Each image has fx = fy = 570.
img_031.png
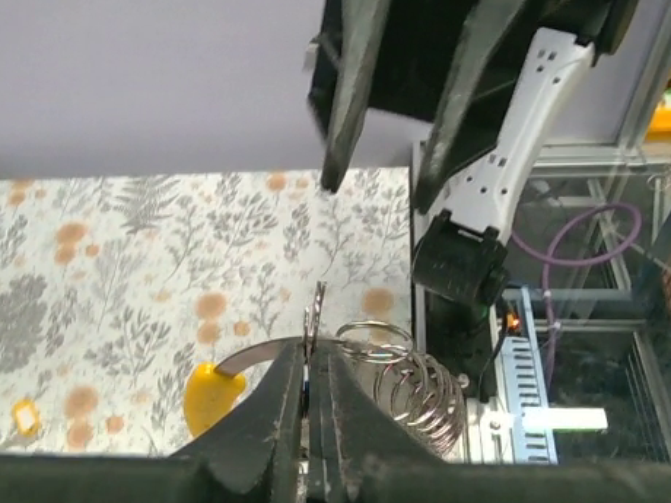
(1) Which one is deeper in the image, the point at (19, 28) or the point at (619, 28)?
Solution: The point at (19, 28)
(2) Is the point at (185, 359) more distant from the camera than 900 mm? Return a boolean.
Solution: False
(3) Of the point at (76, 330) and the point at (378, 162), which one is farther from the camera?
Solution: The point at (378, 162)
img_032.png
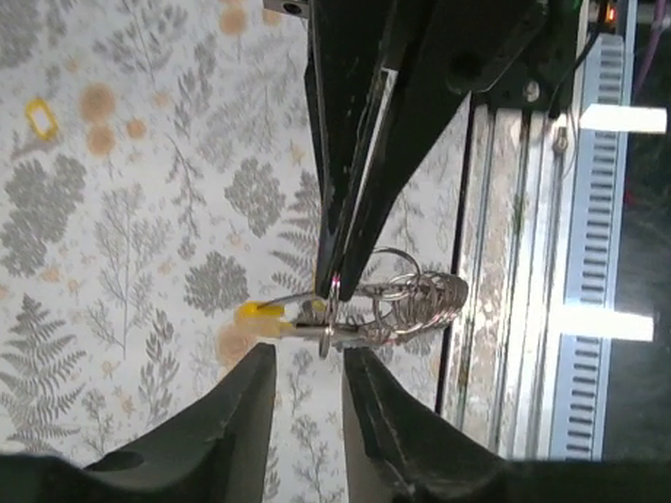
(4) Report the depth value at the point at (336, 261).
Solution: Roughly 168 mm
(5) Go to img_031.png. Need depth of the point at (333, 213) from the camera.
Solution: Roughly 776 mm
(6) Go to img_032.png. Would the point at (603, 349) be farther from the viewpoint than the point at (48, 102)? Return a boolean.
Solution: False
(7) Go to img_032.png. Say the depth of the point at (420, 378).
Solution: Roughly 482 mm
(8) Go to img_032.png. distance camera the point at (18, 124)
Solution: Roughly 582 mm
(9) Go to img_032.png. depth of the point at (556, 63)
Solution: Roughly 509 mm
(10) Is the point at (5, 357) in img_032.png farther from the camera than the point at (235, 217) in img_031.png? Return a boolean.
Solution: False
